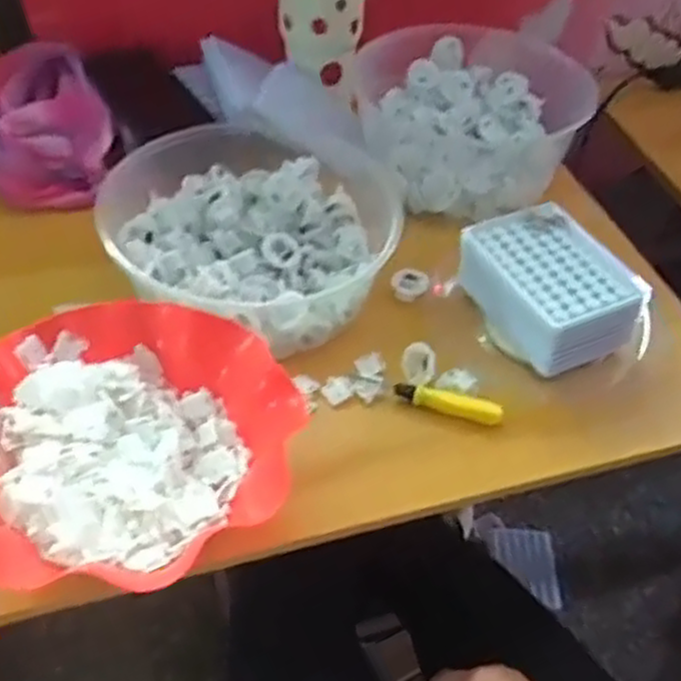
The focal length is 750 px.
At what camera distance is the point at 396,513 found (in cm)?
52.4

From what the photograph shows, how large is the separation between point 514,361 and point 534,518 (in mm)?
674

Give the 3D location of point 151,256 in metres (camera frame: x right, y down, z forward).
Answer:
(-0.148, -0.061, 0.614)

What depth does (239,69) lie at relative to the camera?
0.83 meters

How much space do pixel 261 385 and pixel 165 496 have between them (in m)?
0.10

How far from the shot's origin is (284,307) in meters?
0.60

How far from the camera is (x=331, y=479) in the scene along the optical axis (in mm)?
531

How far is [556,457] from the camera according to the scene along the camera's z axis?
565mm

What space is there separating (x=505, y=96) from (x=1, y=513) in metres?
0.61

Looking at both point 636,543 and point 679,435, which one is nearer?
point 679,435

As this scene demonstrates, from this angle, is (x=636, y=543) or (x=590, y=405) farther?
(x=636, y=543)

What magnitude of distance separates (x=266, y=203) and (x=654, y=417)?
1.208 ft

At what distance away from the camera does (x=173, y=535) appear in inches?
18.55

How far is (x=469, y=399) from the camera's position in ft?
1.86

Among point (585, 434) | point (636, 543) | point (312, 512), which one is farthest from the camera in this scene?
point (636, 543)

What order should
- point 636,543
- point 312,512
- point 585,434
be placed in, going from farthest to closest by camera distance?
point 636,543 > point 585,434 > point 312,512

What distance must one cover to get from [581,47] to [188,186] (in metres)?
0.61

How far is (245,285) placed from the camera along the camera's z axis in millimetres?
620

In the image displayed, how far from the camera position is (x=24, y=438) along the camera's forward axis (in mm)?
494

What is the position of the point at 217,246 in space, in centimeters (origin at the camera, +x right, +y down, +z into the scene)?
(-10.2, -7.3, 64.8)

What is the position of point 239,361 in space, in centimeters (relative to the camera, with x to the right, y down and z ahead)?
(-7.2, 1.8, 54.9)

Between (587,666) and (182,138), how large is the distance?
58.9 cm

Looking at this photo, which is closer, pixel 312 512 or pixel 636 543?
pixel 312 512
